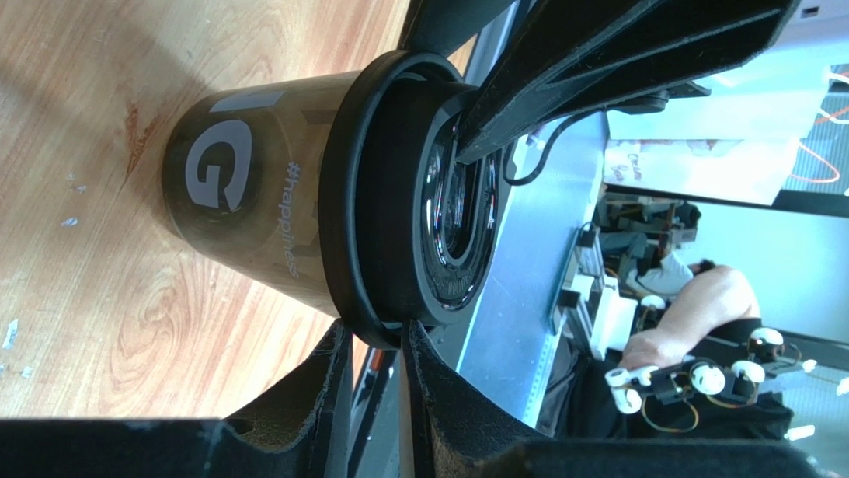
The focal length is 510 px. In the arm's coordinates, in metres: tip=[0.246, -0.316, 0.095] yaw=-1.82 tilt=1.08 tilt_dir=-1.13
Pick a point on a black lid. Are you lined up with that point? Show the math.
Black lid: at (385, 207)
Where the gripper would land if lowered vertically: (182, 279)
Error right in the picture: about -0.010 m (measured parallel to the ground, though from here the point appears right of the landing spot)
Error up in the picture: about 0.040 m
Picture right, in the arm's axes = (cos(yaw), sin(yaw)) = (cos(-1.82), sin(-1.82)) = (-0.247, -0.969)
Picture up, in the arm's axes = (-sin(yaw), cos(yaw)) = (0.969, -0.247)
Move = error right * picture right + error up * picture up = -0.010 * (-0.247, -0.969) + 0.040 * (0.969, -0.247) = (0.041, 0.000) m
Goal = tip + move = (0.246, -0.316) + (0.041, 0.000) = (0.287, -0.316) m
Distance to move = sqrt(0.041^2 + 0.000^2) = 0.041 m
Lined up (within 0.02 m)? 0.041 >= 0.02, so no
